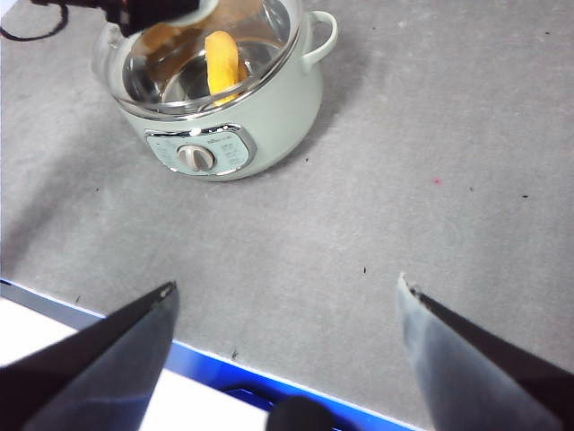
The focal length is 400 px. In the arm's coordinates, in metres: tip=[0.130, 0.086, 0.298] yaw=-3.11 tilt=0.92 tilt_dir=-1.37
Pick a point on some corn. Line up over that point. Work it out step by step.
Corn: pixel (223, 60)
Spot straight below the gripper: (358, 397)
Offset right in the image ≈ -0.133 m
Offset up in the image ≈ 0.377 m
Image right, in the arm's axes = (cos(yaw), sin(yaw)) = (cos(-3.11), sin(-3.11)) = (-1.000, -0.032)
Image up, in the arm's axes = (-sin(yaw), cos(yaw)) = (0.032, -1.000)
Move = offset right · image right + offset up · image up = -0.133 · (-1.000, -0.032) + 0.377 · (0.032, -1.000) = (0.145, -0.373) m
New position = tip + move = (0.130, 0.086) + (0.145, -0.373) = (0.275, -0.287) m
Distance to move = √(0.145² + (-0.373)²) = 0.400 m
Lined up to begin with (within 0.02 m)? 0.400 ≥ 0.02, so no
